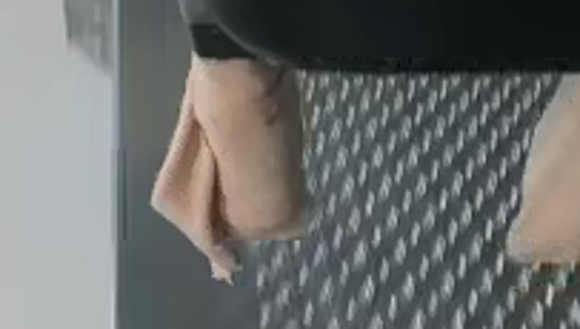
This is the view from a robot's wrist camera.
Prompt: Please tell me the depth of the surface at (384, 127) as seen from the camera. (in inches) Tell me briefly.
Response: From the lens, the surface at (384, 127) is about 19.0in away.

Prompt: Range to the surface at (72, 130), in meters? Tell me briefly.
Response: The distance from the camera to the surface at (72, 130) is 0.485m.

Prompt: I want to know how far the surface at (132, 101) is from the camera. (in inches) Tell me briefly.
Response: From the lens, the surface at (132, 101) is about 18.8in away.

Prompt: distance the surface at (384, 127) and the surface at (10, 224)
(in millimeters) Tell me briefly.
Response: The actual distance between the surface at (384, 127) and the surface at (10, 224) is close to 200mm.

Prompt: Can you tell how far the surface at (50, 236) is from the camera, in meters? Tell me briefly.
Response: The surface at (50, 236) has a depth from the camera of 0.437m.

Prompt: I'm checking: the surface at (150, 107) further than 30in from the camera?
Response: no

